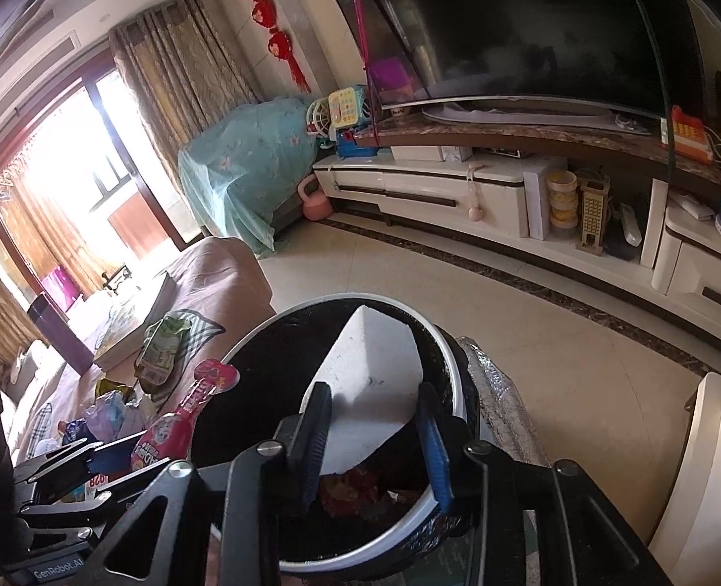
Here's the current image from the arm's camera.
* **range the long TV cabinet located at (436, 195) to the white foam block located at (367, 384):** 1.00 meters.
* **nearest to cam (the white foam block located at (367, 384)|the surface at (169, 115)):** The white foam block located at (367, 384).
* **greater camera distance (the surface at (182, 206), the surface at (221, 213)):** The surface at (182, 206).
* **Euclidean distance the surface at (115, 223) to the surface at (221, 213):** 2.42 meters.
